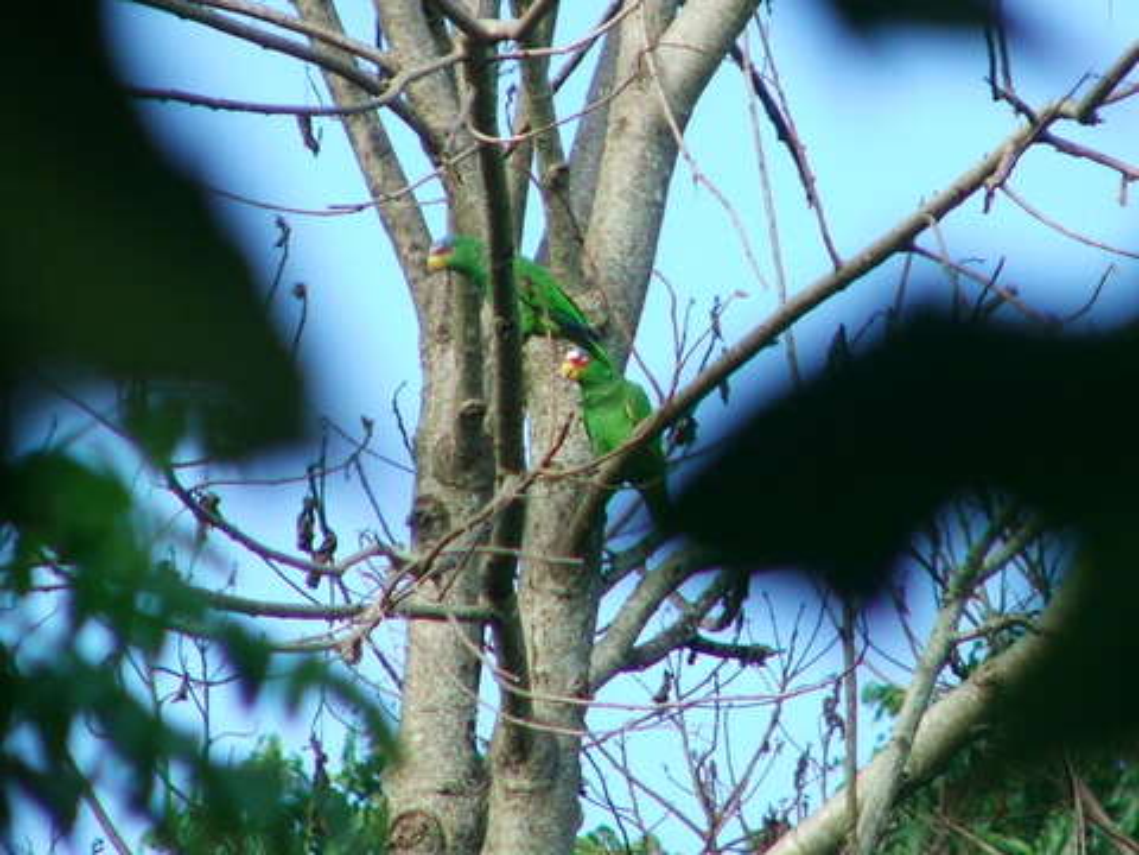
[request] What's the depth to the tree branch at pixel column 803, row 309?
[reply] 3.89 m
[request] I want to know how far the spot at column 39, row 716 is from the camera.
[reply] 2.05 m
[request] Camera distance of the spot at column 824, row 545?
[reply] 2.07 m
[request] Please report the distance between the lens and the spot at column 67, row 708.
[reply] 2.06 m
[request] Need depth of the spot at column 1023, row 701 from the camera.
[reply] 2.03 m
